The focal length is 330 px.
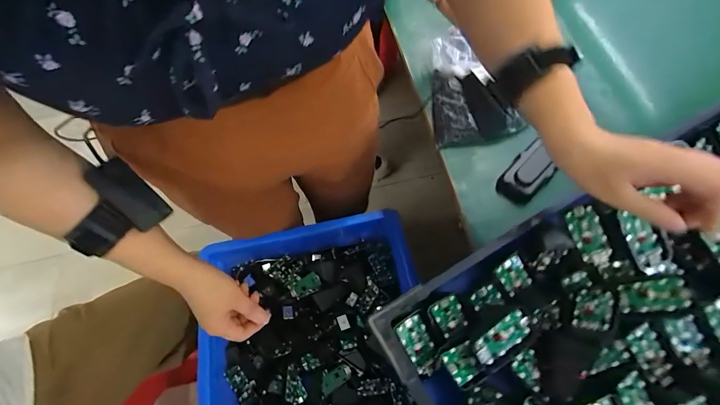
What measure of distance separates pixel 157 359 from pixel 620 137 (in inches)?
30.15

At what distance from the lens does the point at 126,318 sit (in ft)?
1.978

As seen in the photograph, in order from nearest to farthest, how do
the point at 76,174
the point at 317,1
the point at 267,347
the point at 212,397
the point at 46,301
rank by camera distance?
the point at 317,1, the point at 76,174, the point at 212,397, the point at 267,347, the point at 46,301

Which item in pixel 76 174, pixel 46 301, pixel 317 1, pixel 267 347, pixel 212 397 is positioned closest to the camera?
pixel 317 1

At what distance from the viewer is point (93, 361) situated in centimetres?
54.9

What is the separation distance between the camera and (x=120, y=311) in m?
0.600

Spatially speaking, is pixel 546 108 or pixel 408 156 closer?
pixel 546 108

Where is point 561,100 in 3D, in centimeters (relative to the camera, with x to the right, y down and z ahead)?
(17.9, -9.0, 29.4)

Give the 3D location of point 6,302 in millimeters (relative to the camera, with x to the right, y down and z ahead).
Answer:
(-1140, 321, 1069)

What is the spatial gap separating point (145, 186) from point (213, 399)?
419 mm

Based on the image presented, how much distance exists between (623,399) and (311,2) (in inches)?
17.38

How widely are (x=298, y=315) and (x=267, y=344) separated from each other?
0.251 feet

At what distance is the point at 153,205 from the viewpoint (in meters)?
0.309

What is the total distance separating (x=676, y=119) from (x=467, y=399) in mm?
642

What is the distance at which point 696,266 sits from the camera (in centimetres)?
37.0

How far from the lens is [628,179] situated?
259 mm

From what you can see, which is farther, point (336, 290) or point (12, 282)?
point (12, 282)

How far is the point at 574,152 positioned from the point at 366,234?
1.478ft

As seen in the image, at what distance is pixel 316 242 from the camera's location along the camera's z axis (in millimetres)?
721

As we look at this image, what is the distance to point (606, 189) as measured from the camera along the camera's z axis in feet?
0.898

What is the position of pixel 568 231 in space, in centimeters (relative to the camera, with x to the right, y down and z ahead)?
(23.4, 3.3, 37.3)

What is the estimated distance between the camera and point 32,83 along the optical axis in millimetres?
174

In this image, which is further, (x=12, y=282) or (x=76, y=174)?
(x=12, y=282)
